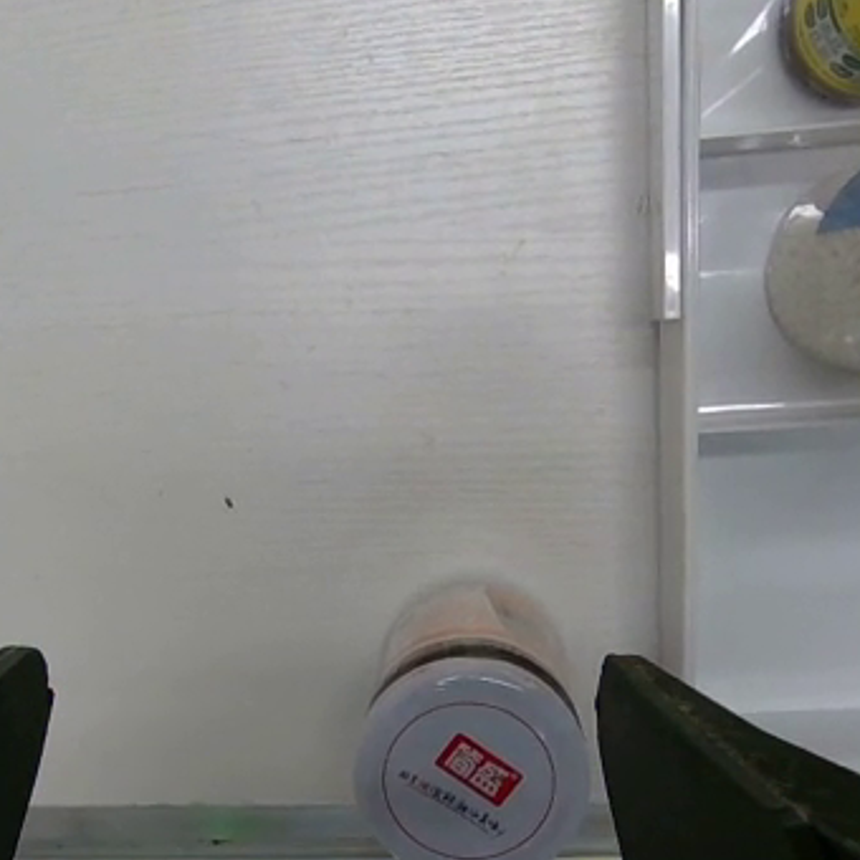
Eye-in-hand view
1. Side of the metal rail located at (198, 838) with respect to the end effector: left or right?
left
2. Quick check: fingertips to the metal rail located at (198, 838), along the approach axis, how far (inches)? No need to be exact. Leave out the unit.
3
